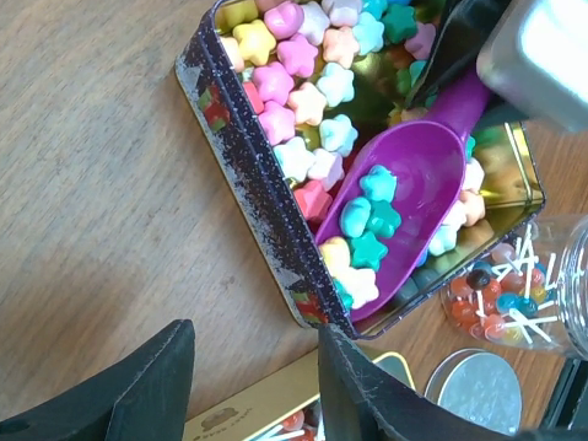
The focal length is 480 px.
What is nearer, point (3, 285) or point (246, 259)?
point (3, 285)

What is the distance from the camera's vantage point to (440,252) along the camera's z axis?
0.299m

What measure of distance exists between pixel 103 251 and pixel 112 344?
45 mm

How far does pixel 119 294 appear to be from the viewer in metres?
0.228

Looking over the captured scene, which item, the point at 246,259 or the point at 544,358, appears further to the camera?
the point at 544,358

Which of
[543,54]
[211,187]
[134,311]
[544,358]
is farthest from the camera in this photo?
[544,358]

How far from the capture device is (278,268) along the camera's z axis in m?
0.253

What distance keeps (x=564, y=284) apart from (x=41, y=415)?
26.0 centimetres

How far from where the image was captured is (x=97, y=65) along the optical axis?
9.13 inches

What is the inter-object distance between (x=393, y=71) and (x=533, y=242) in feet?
0.447

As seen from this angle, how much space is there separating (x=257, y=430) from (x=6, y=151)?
0.166 m

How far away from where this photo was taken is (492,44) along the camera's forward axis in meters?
0.149

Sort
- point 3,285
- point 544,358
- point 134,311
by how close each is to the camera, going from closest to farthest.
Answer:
point 3,285 < point 134,311 < point 544,358

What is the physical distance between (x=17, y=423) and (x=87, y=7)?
0.711 ft

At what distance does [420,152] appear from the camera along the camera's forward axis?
0.894 feet

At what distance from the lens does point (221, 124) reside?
23.2 centimetres

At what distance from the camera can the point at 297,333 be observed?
0.273 meters

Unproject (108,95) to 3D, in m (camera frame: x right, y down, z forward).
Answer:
(-0.090, -0.061, 0.233)

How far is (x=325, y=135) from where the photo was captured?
27.1cm

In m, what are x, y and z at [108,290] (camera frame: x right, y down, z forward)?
(-0.089, 0.034, 0.226)

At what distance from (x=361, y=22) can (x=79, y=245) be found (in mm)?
201

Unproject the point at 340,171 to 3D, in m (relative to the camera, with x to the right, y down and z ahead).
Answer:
(0.026, -0.028, 0.276)

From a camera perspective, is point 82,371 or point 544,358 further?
point 544,358
